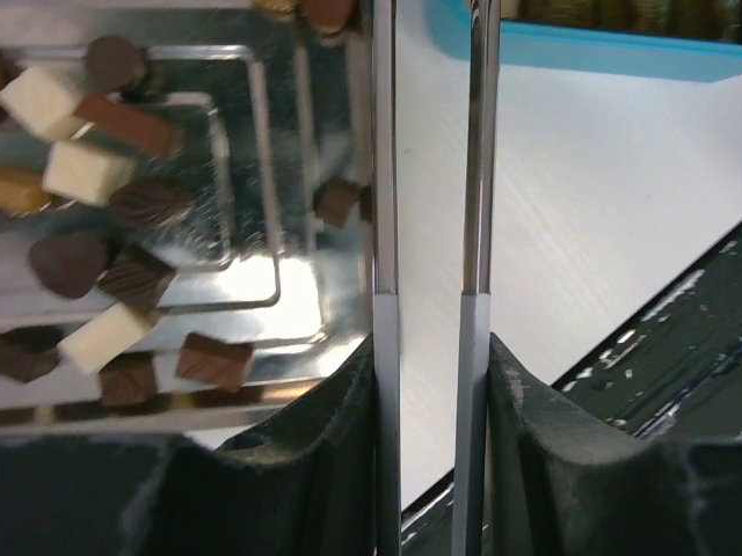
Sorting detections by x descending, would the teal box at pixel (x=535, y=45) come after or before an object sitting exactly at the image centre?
before
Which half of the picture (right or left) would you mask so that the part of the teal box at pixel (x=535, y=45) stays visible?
left
